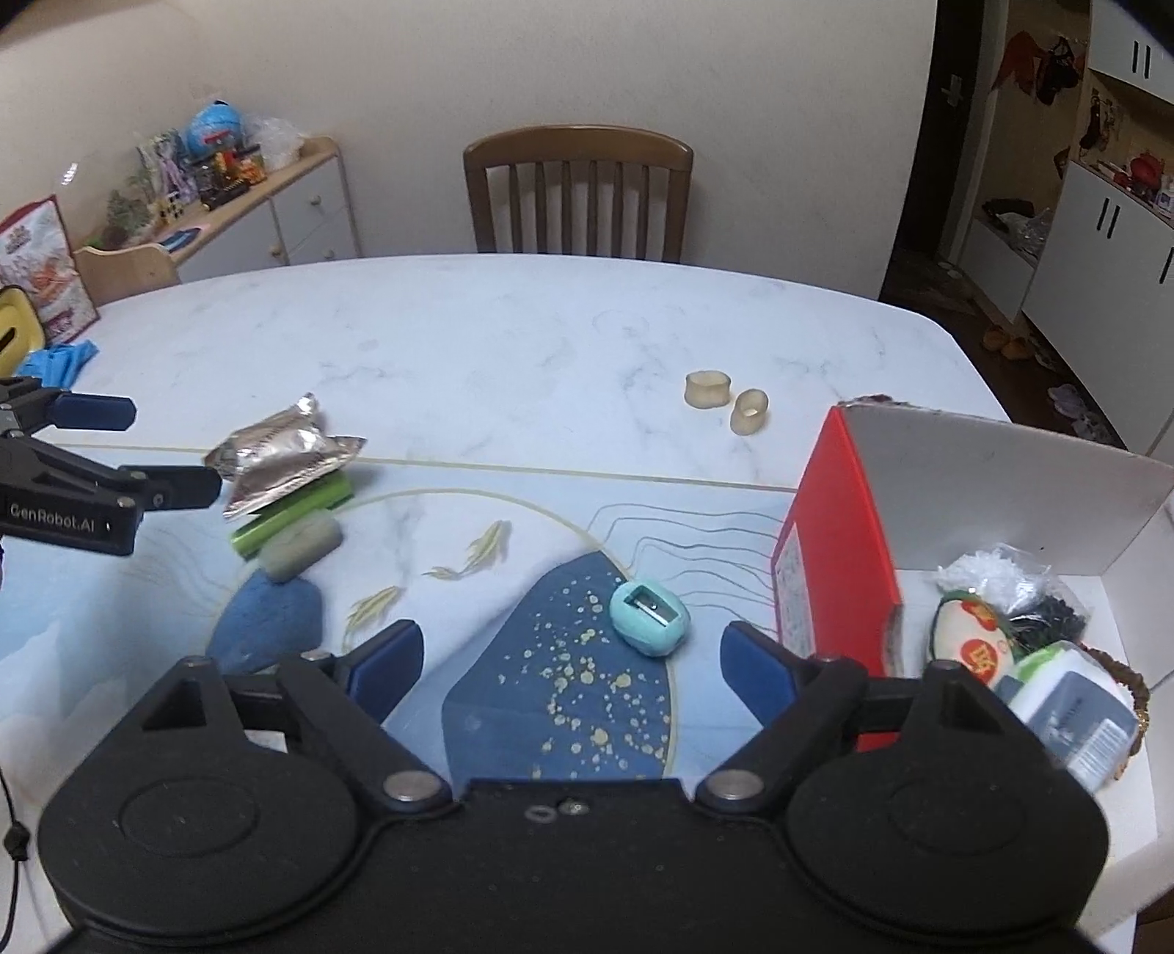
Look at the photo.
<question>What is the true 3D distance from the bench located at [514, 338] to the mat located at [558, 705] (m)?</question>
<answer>They're about 0.294 m apart.</answer>
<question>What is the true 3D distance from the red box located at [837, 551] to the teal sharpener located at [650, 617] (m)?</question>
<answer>They're about 0.091 m apart.</answer>
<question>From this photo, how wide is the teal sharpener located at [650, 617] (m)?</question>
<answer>0.040 m, roughly.</answer>
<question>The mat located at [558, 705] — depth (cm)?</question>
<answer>Around 23.4 cm.</answer>
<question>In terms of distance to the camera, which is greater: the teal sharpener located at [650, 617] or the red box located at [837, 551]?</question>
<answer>It would be the teal sharpener.</answer>
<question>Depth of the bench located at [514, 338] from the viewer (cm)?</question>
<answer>Approximately 42.3 cm.</answer>
